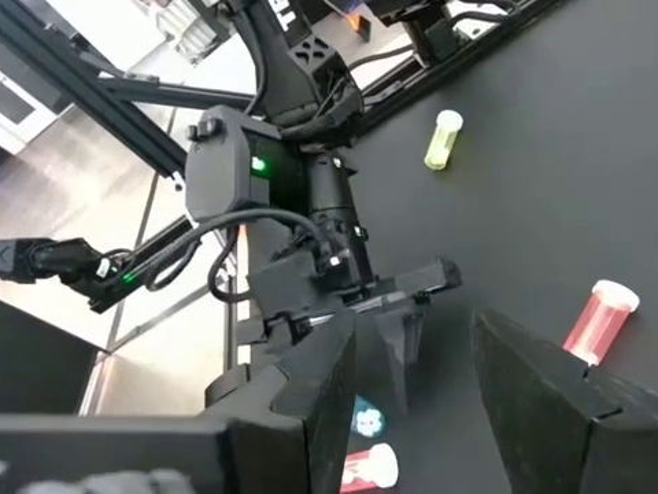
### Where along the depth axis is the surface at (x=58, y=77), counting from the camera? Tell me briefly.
That's 49.1cm.

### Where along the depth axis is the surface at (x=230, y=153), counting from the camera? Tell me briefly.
That's 28.1cm.

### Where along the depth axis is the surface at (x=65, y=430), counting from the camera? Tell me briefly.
That's 3.7cm.

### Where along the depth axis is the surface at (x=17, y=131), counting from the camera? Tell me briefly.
That's 501.1cm.

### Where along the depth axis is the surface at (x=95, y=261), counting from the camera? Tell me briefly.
That's 69.1cm.

